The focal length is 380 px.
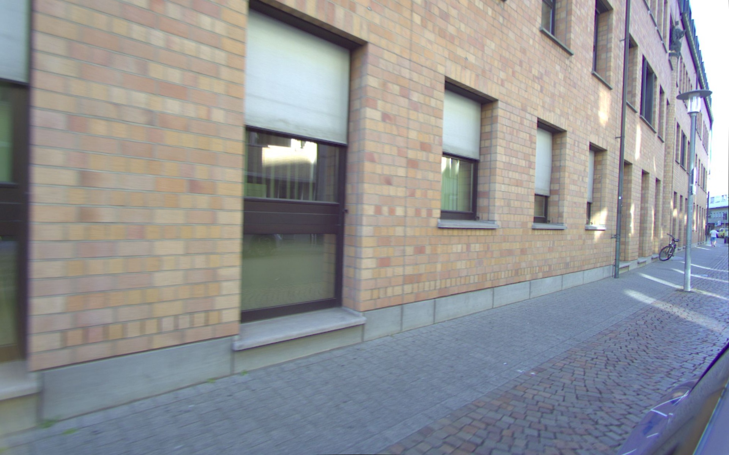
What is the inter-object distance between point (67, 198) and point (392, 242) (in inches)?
132

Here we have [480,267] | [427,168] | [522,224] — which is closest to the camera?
[427,168]

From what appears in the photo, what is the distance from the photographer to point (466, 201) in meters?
6.89

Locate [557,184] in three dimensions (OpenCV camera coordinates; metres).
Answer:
(4.50, -0.84, 8.59)

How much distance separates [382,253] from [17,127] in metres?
3.56

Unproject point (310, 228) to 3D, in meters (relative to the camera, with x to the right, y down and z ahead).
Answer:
(-0.58, 0.05, 4.47)

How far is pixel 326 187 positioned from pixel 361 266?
103 cm

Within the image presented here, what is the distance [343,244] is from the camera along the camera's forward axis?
4.76 m

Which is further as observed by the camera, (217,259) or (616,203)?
(616,203)

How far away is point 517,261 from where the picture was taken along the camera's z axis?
699cm

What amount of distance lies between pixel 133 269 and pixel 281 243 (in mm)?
1694

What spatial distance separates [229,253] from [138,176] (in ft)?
3.15

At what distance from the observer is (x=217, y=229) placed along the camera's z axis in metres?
3.39

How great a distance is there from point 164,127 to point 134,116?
0.72 ft

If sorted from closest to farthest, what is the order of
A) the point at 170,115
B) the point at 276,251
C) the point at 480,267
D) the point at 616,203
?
the point at 170,115
the point at 276,251
the point at 480,267
the point at 616,203

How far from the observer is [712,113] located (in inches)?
1444

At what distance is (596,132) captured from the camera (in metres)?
9.51

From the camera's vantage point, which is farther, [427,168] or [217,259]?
[427,168]

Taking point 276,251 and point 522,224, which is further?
point 522,224

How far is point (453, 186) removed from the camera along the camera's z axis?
6.52m

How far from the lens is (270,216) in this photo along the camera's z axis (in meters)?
4.13

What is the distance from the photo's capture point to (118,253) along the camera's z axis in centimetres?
290

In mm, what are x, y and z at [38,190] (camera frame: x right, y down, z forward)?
(-2193, -216, 2578)
